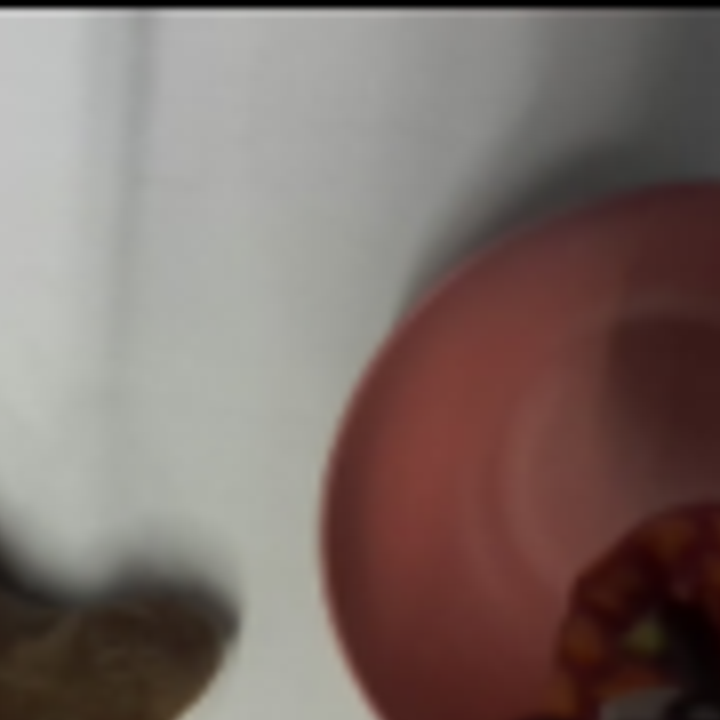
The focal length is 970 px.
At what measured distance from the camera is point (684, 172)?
258 mm

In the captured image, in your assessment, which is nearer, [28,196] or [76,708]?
[76,708]

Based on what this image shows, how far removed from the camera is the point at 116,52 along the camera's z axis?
0.931 ft

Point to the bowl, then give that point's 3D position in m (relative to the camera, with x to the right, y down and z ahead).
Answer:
(460, 476), at (0.028, 0.032, 0.270)

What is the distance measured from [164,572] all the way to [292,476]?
0.172ft

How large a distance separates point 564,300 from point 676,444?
0.053 metres

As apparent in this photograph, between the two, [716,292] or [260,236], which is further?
[260,236]

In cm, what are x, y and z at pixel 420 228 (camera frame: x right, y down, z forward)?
(1.7, -3.6, 27.5)

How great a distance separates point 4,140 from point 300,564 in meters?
0.139

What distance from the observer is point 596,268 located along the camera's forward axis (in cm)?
24.6

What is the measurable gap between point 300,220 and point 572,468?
0.331 ft

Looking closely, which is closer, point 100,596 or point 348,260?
point 348,260

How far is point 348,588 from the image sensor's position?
0.785 feet

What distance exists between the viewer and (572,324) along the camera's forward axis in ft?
0.852

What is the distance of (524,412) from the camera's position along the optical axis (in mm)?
269

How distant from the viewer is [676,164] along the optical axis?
10.18 inches

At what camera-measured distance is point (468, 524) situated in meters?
0.272

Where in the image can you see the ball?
(708, 588)

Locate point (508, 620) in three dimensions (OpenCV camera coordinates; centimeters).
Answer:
(4.2, 7.5, 27.2)
